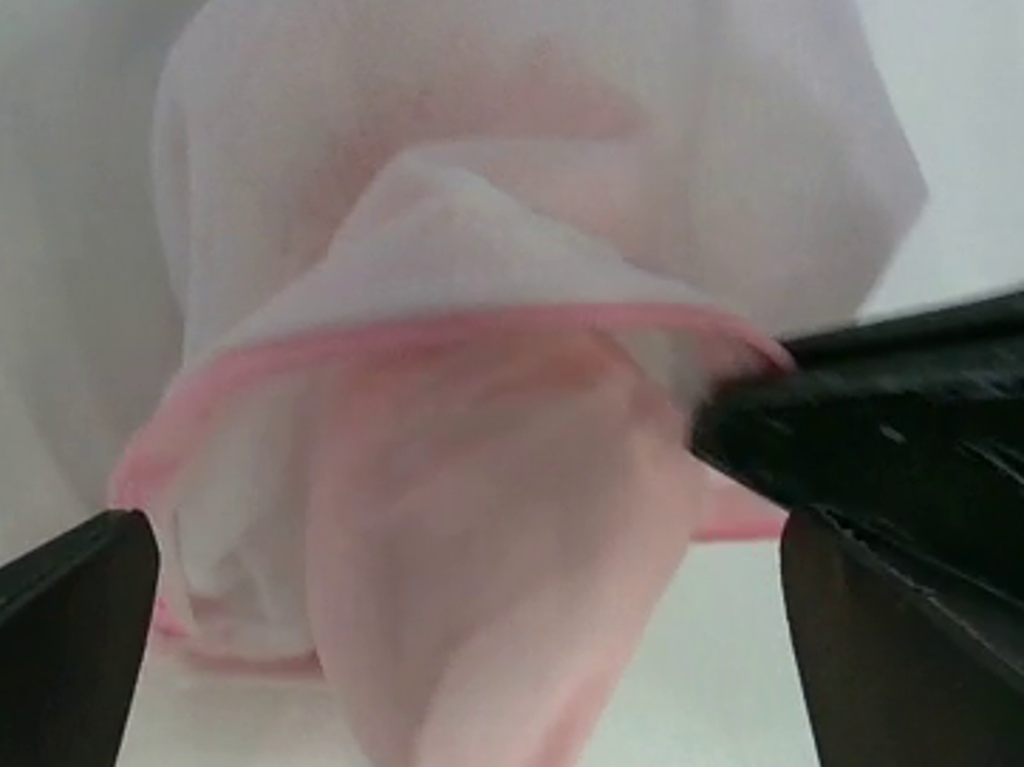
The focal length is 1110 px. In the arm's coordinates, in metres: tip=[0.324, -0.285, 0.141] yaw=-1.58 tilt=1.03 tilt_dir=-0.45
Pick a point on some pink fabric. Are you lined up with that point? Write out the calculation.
Pink fabric: pixel (533, 137)
Where the gripper would land if it went straight down: (389, 525)
Offset right in the picture ≈ 0.026 m
Offset up in the picture ≈ 0.061 m
Picture right, in the arm's axes = (cos(yaw), sin(yaw)) = (cos(-1.58), sin(-1.58)) = (-0.009, -1.000)
Picture up, in the arm's axes = (-sin(yaw), cos(yaw)) = (1.000, -0.009)
Move = offset right × picture right + offset up × picture up = 0.026 × (-0.009, -1.000) + 0.061 × (1.000, -0.009) = (0.061, -0.027) m
Target = tip + move = (0.324, -0.285) + (0.061, -0.027) = (0.385, -0.312) m
Length of the move = √(0.061² + (-0.027)²) = 0.067 m
Lined up (within 0.02 m)? 0.067 ≥ 0.02, so no
